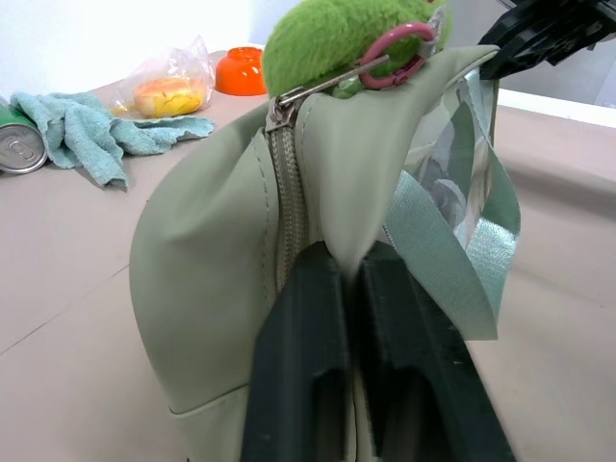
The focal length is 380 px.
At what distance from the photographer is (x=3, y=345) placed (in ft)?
0.739

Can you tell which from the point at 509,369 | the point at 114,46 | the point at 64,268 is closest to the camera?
the point at 509,369

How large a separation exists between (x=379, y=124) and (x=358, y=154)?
1.3cm

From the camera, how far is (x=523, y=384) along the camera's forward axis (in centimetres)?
20.1

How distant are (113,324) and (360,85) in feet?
0.701

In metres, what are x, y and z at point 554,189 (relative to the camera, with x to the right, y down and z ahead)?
(0.239, -0.040, 0.365)

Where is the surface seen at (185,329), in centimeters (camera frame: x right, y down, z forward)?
(-3.4, 2.7, 10.4)

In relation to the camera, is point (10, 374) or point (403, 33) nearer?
point (403, 33)

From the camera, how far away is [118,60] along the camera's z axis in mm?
609

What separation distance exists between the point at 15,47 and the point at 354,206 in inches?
23.92

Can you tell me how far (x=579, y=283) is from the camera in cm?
26.2

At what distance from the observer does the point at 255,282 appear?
0.339 ft

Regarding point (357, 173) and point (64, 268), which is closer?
point (357, 173)

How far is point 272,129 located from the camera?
10.5 cm

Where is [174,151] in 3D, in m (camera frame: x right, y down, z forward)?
(-0.151, -0.090, 0.429)

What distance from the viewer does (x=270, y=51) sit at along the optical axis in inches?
4.30

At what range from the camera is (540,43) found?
22.8cm

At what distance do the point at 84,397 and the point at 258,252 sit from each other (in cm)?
16.8

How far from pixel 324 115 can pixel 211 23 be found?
0.773 meters

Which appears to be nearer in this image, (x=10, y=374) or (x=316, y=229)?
(x=316, y=229)

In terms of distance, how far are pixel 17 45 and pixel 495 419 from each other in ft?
2.142

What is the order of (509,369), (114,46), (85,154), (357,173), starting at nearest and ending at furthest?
(357,173), (509,369), (85,154), (114,46)

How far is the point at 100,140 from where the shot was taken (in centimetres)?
38.9
